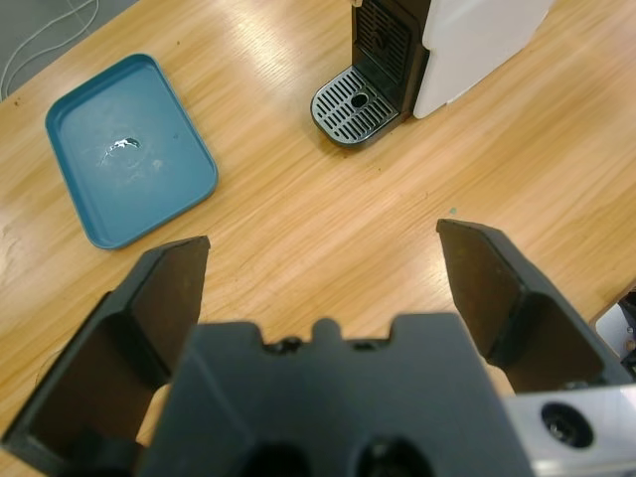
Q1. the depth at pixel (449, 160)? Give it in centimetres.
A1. 33.2

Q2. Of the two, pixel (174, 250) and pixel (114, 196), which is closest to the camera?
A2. pixel (174, 250)

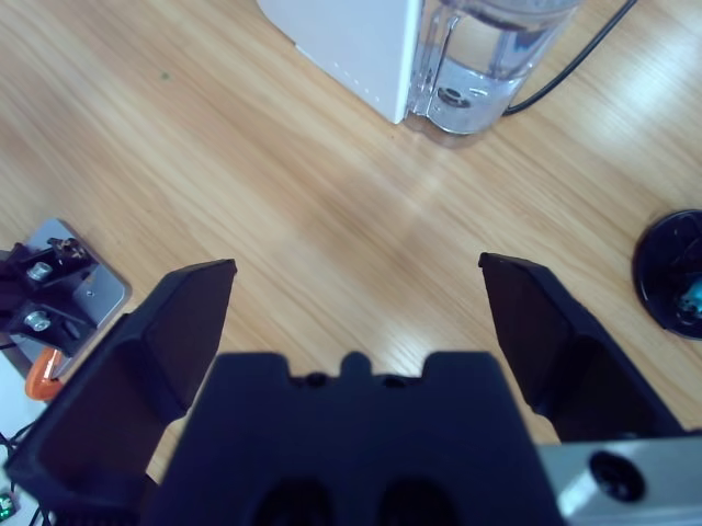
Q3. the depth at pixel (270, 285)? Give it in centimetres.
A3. 29.1

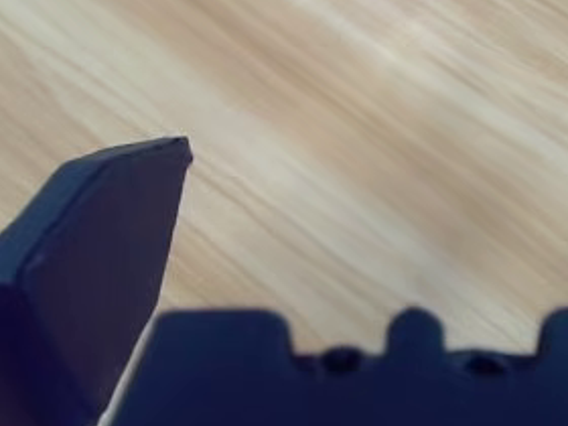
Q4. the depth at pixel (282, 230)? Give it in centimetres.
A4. 35.9

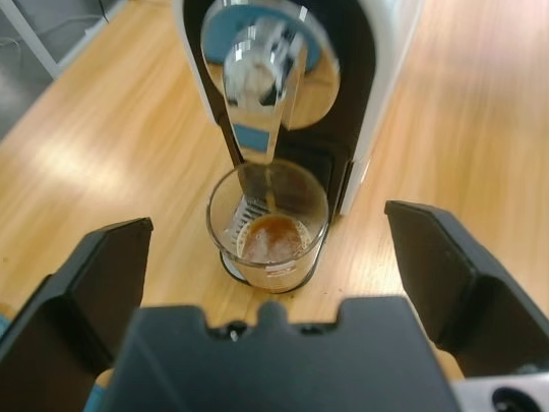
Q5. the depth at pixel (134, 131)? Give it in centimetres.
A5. 36.3

